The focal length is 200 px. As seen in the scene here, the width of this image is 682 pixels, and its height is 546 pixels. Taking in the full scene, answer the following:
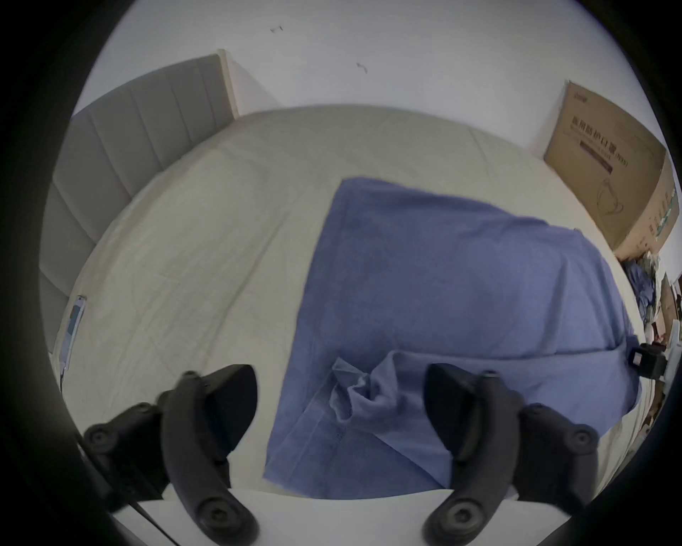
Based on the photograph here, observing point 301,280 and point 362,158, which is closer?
point 301,280

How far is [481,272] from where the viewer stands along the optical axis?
178mm

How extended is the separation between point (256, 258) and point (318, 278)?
6.9 centimetres

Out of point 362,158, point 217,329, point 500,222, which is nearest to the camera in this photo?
point 217,329

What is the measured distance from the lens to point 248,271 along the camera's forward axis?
0.182 metres

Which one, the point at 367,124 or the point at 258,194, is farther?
the point at 367,124

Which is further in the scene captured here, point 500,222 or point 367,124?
point 367,124

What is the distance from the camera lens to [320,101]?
2.103 feet

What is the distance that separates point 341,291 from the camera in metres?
0.169

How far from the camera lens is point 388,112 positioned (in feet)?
1.767

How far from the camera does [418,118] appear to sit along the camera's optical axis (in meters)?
0.519

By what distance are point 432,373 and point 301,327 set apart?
0.328 feet

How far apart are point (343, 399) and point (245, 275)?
13.9 cm

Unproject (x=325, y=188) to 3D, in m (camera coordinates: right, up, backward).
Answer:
(-0.021, 0.113, -0.252)

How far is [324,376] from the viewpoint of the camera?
0.132 metres

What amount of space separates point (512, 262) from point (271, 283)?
0.880 ft

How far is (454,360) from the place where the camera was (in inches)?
5.25

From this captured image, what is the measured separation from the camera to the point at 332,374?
132 mm

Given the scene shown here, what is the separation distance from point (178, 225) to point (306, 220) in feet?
0.664

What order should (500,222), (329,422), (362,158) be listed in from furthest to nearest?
(362,158), (500,222), (329,422)

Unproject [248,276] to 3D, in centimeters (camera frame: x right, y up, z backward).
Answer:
(-8.8, -0.2, -17.9)

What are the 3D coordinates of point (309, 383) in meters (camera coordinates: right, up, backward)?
(-0.022, -0.078, -0.129)

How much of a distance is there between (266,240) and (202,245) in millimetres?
87
